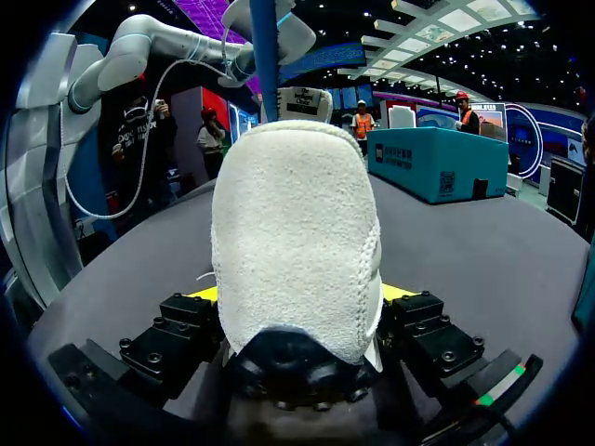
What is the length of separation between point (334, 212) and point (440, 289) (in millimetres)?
144

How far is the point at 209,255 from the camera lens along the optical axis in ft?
0.73

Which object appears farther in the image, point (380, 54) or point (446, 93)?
point (446, 93)

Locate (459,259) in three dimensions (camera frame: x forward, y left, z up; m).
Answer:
(0.157, -0.169, -0.050)

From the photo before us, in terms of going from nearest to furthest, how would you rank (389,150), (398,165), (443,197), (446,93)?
1. (443,197)
2. (398,165)
3. (389,150)
4. (446,93)

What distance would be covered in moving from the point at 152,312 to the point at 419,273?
0.823 feet

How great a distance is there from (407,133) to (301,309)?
0.42 metres

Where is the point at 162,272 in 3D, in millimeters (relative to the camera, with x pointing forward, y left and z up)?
(185, 167, -71)

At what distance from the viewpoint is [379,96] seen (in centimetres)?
582.5

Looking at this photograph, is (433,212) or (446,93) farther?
(446,93)

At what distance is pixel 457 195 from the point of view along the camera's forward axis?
300 millimetres

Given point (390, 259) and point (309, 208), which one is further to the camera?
point (390, 259)

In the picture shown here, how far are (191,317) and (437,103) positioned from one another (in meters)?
8.59

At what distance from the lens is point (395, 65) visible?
15.954 feet

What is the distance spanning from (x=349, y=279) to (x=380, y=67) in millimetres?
7923

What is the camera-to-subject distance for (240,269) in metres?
0.06

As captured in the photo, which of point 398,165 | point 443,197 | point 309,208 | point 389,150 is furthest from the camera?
point 389,150

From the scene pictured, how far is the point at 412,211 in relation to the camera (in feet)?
0.96

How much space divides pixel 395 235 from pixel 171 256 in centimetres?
29.5

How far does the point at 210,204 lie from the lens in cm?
43.7

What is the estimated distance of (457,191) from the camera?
0.976 ft

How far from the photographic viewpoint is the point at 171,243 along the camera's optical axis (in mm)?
254

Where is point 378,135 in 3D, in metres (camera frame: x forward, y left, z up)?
(0.503, -0.220, 0.224)
